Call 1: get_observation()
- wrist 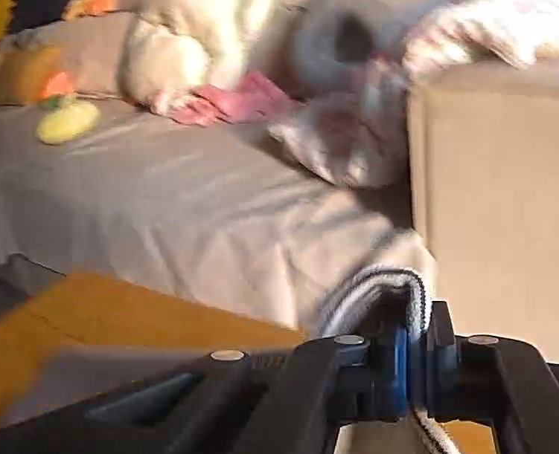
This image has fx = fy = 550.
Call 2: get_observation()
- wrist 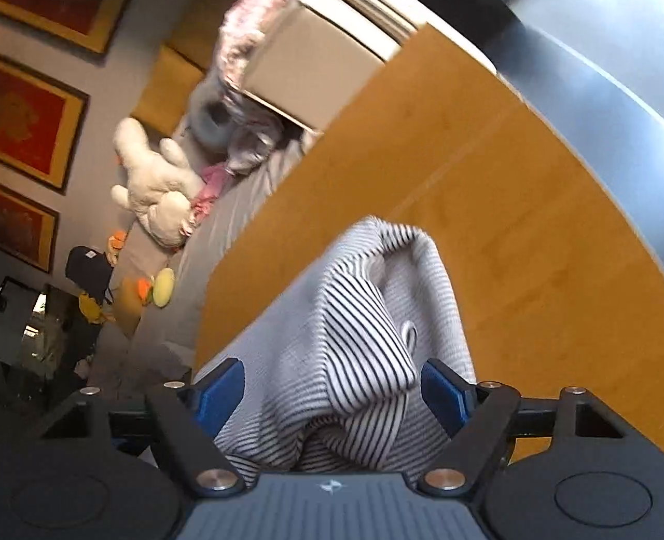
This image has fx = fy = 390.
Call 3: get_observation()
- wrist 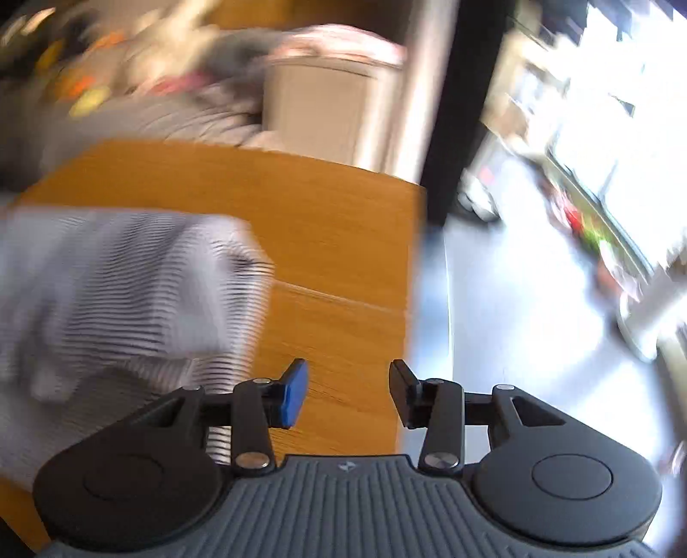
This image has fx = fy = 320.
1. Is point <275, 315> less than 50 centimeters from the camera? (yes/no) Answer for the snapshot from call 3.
Yes
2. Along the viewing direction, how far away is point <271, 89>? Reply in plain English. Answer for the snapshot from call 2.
It's roughly 76.0 centimeters from the lens.
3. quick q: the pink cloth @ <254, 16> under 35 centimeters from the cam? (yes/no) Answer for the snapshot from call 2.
No
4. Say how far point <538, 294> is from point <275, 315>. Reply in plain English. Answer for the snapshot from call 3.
Straight line: 126.0 centimeters.
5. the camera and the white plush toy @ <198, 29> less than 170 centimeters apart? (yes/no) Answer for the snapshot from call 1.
Yes
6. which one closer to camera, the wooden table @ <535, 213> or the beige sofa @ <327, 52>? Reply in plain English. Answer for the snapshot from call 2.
Should be the wooden table.
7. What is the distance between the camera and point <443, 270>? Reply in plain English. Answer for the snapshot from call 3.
Looks like 113.0 centimeters.
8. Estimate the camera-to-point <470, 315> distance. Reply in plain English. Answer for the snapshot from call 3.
I'd say 105.2 centimeters.
